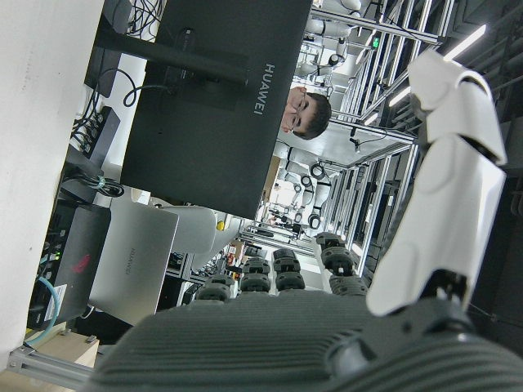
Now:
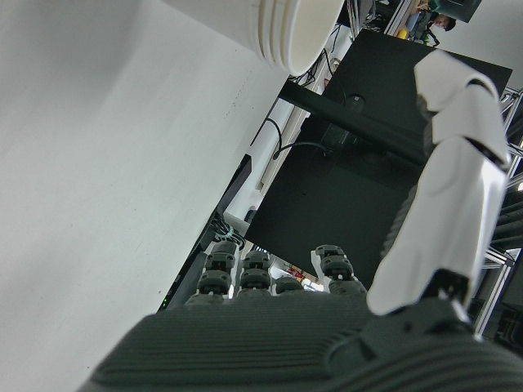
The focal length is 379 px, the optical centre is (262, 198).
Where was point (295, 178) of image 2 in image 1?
[150, 119]
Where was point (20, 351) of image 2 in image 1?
out of view
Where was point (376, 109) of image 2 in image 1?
[206, 39]
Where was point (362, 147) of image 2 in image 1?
[200, 78]
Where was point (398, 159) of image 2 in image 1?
[231, 83]
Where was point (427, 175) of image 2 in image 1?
on the gripper
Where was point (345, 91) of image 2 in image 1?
[177, 27]
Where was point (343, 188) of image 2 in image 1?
[191, 119]
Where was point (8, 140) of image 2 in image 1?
out of view
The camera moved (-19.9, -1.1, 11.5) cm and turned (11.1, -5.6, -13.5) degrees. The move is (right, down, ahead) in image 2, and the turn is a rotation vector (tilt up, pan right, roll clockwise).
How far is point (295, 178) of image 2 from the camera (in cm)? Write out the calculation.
Match in image 1: (150, 119)
Lens distortion: small
With the camera's turn undone = (150, 119) rotated by (-11.1, 5.6, 13.5) degrees = (203, 175)
Shift in x = 203 - 295 = -92 px
Pixels from centre = 203 - 262 = -59 px
Depth = (focal length · move right - pixels from centre · move ahead) / shift = (379 · (-19.9) - (-59) · 11.5) / (-92) = (-7542.1 - (-678.5)) / (-92) = -6863.6 / (-92) = 74.6 cm
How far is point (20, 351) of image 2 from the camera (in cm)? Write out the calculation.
Match in image 1: out of view, so can't triangulate
Depth ≈ 30.2 cm
